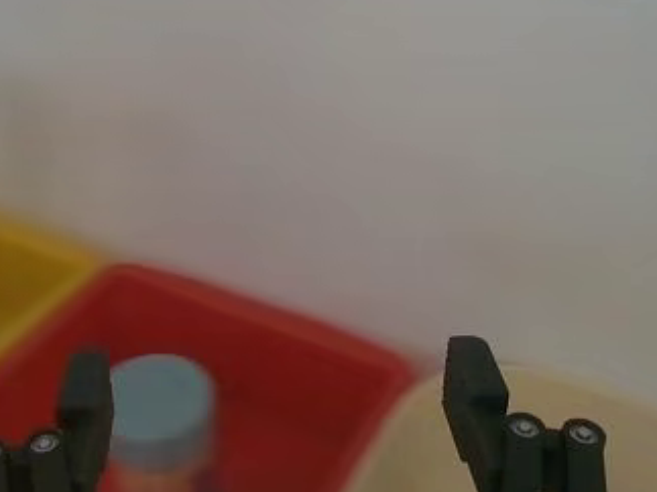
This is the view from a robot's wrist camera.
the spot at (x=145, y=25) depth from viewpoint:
36.9 centimeters.
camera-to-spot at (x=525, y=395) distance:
37.2 centimeters.
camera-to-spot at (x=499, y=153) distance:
32.9 centimeters.
